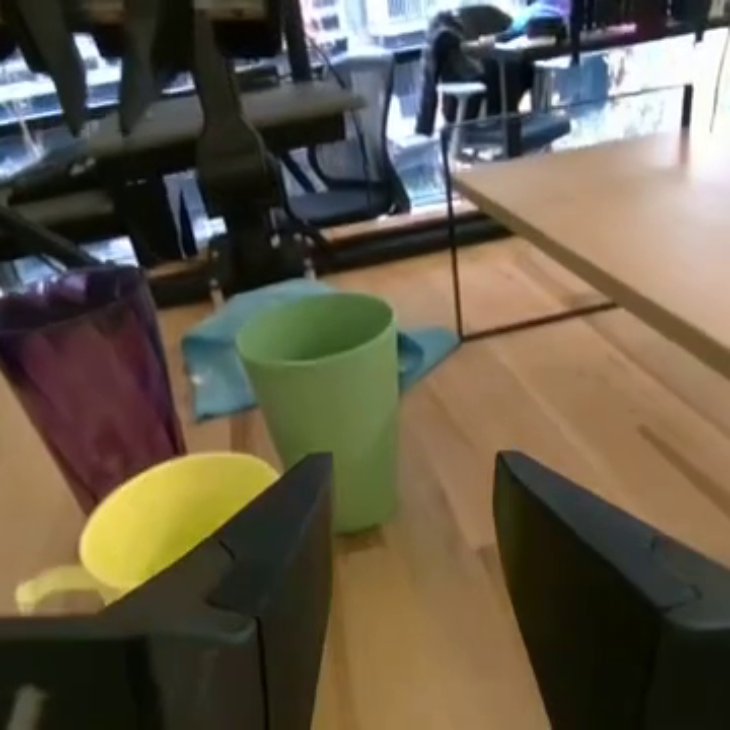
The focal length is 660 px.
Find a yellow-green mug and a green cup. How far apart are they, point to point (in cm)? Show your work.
Yellow-green mug: pixel (179, 499), depth ≈ 31.6 cm
Green cup: pixel (329, 422), depth ≈ 33.6 cm
Difference in the image plane ≈ 8.0 cm
Depth difference = 33.6 − 31.6 = 2.0 cm
Total distance = √(difference in the image plane² + depth difference²) = √(8.0² + 2.0²) = 8.2 cm
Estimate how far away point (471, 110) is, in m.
3.30
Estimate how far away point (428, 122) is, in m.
3.41
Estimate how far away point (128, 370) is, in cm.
34.4
